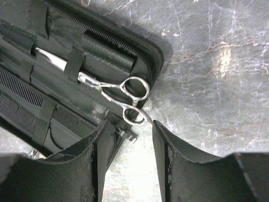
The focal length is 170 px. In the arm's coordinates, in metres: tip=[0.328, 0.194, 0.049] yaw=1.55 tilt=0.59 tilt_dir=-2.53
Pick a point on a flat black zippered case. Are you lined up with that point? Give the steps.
Flat black zippered case: at (105, 59)
Where the gripper would land: (141, 111)
Offset right in the image ≈ -0.037 m
Offset up in the image ≈ 0.053 m
Image right, in the arm's axes = (cos(yaw), sin(yaw)) = (cos(1.55), sin(1.55)) = (0.021, 1.000)
Image up, in the arm's axes = (-sin(yaw), cos(yaw)) = (-1.000, 0.021)
Move = offset right × image right + offset up × image up = -0.037 × (0.021, 1.000) + 0.053 × (-1.000, 0.021) = (-0.054, -0.036) m
Target = tip + move = (0.328, 0.194) + (-0.054, -0.036) = (0.274, 0.158) m
Length of the move = √((-0.054)² + (-0.036)²) = 0.065 m
Lined up (within 0.02 m)? 0.065 ≥ 0.02, so no
